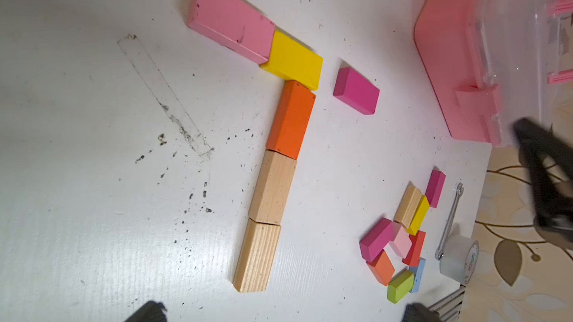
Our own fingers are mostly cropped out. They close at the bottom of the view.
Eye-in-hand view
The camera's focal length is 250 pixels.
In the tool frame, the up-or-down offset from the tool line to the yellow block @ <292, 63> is seven centimetres up.
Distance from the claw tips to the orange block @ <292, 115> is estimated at sixteen centimetres.
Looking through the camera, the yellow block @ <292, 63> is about twenty-one centimetres away.
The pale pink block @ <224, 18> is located seventeen centimetres from the end effector's fingertips.
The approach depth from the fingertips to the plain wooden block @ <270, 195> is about twelve centimetres.
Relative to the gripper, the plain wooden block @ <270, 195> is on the left.
